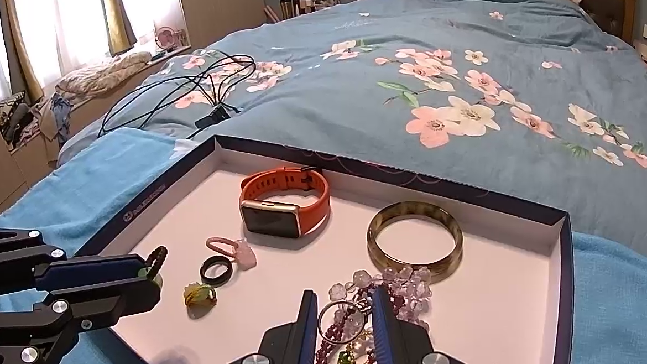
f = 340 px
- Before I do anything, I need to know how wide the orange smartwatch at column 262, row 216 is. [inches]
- About 2.4 in, judging by the image.
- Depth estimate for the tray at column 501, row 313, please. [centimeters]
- 17.2 cm, roughly.
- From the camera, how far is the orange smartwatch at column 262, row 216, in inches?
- I'd estimate 8.8 in.
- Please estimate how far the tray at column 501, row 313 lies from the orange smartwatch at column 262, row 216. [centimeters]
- 16.2 cm or so.
